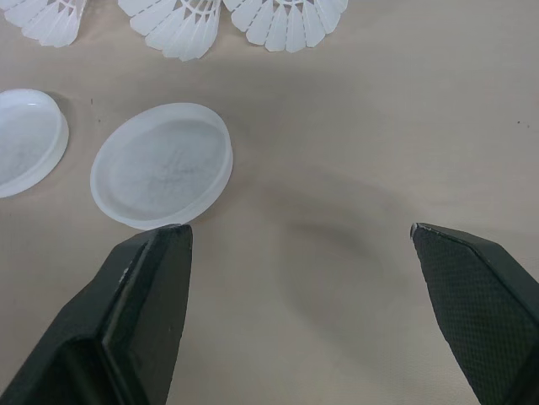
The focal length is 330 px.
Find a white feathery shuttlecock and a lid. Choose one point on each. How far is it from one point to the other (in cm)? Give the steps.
White feathery shuttlecock: pixel (290, 25), depth ≈ 17.2 cm
Lid: pixel (162, 169), depth ≈ 14.7 cm
Difference across the image ≈ 9.8 cm
Depth difference = 17.2 - 14.7 = 2.5 cm
Total distance = sqrt(difference across the image^2 + depth difference^2) = sqrt(9.8^2 + 2.5^2) = 10.1 cm
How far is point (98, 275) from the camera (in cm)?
6.4
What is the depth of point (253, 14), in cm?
18.1
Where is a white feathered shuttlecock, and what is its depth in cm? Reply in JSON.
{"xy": [49, 21], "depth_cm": 22.5}
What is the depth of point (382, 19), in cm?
16.3
